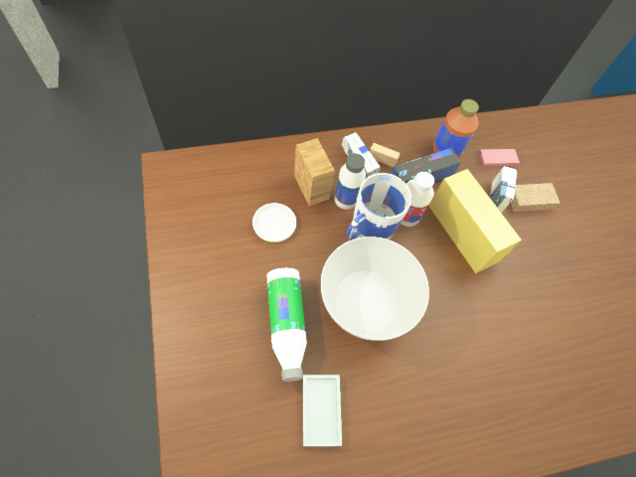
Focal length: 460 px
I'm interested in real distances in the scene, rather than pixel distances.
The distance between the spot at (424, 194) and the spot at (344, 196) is 5 inches.
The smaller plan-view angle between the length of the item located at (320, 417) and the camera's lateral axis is 89°.
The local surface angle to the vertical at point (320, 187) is 0°.
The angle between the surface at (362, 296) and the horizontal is 0°.
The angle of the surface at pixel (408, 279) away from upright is 26°.
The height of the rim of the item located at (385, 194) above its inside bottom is 4 inches.
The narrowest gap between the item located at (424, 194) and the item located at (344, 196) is 3 inches.
